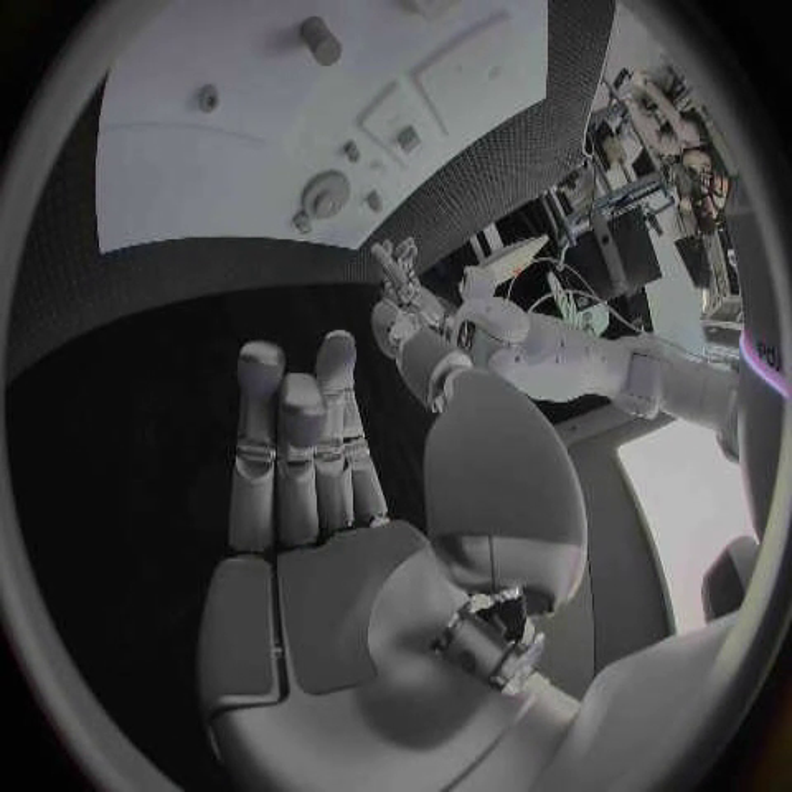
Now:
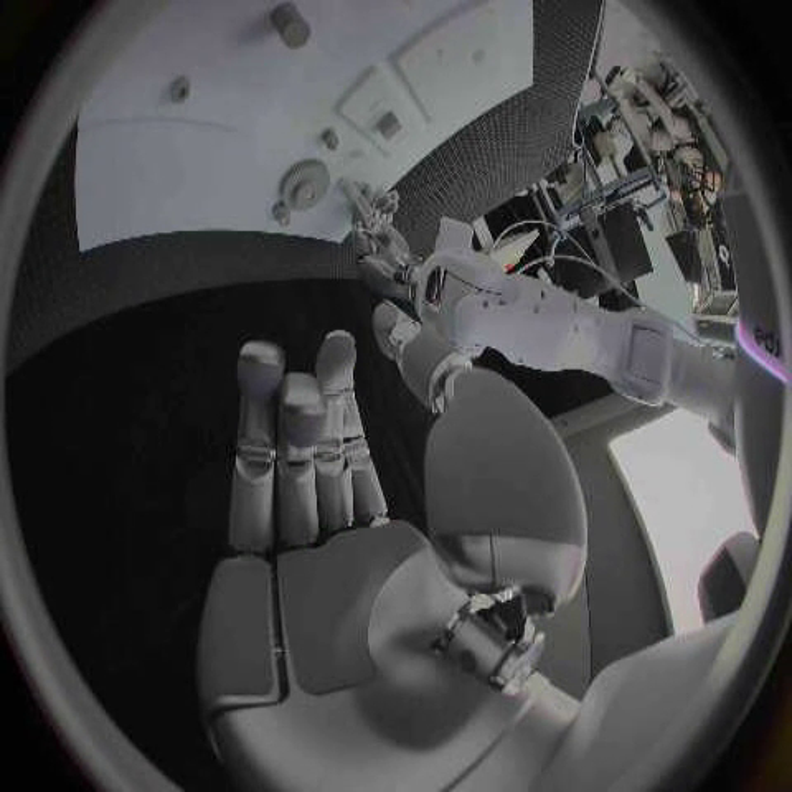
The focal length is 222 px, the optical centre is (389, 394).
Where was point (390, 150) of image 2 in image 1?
[408, 162]
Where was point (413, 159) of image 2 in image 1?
[429, 170]
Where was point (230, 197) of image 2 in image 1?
[253, 205]
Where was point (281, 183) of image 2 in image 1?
[303, 193]
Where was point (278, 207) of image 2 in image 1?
[299, 216]
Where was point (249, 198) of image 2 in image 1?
[272, 207]
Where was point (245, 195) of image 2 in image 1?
[267, 204]
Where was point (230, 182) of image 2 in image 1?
[253, 191]
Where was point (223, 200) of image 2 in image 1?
[246, 208]
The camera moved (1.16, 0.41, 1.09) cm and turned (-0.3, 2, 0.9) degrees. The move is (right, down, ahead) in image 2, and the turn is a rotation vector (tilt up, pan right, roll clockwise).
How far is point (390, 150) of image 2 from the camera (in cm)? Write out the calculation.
In image 1: (408, 162)
Lens distortion: too large to triangulate
Depth ≈ 21.5 cm
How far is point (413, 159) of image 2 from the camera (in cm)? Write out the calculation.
In image 1: (429, 170)
Lens distortion: too large to triangulate
Depth ≈ 24.4 cm
